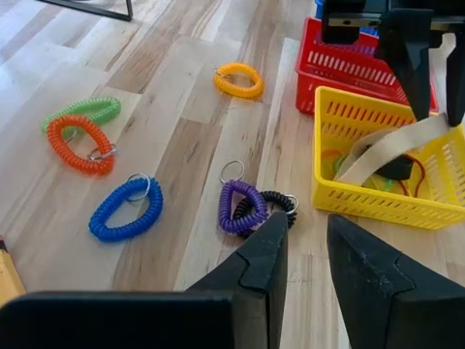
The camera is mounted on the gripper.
Query: Because of the red basket located at 341,67, which side of the frame is the risky lane, left or right?
A) right
B) left
Result: A
Query: Which half of the picture (right or left) would you mask so that the part of the red basket located at 341,67 disappears?
A) right
B) left
Result: A
